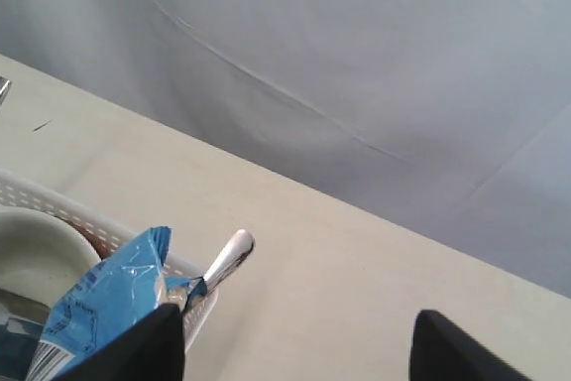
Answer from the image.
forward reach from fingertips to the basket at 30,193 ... 22 centimeters
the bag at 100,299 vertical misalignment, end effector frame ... 4 centimeters down
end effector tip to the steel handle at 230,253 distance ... 20 centimeters
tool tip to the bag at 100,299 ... 14 centimeters
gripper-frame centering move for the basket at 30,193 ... 17 centimeters left and 3 centimeters down
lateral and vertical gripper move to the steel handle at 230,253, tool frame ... 4 centimeters left and 6 centimeters down
